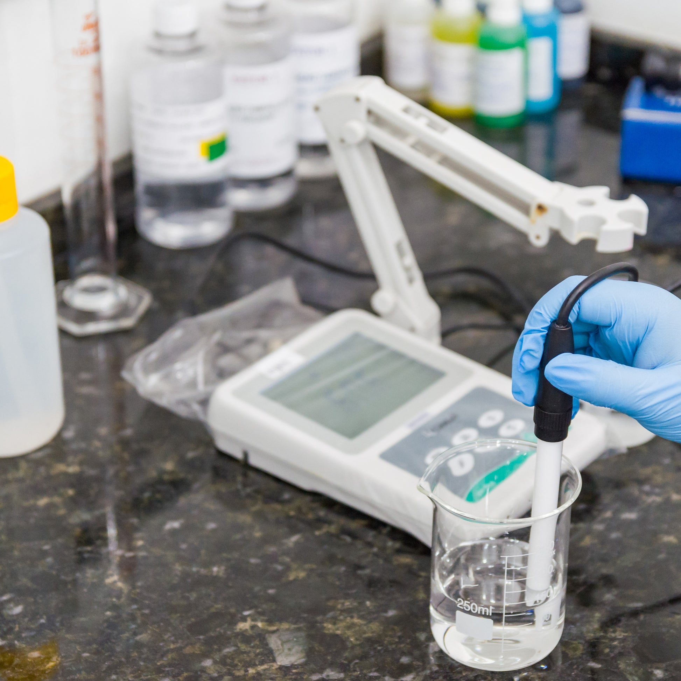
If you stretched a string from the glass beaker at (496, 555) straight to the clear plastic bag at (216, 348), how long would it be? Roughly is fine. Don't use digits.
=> Twenty-eight centimetres
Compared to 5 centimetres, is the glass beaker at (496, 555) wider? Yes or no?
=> Yes
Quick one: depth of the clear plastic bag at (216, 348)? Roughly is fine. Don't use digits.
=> One hundred four centimetres
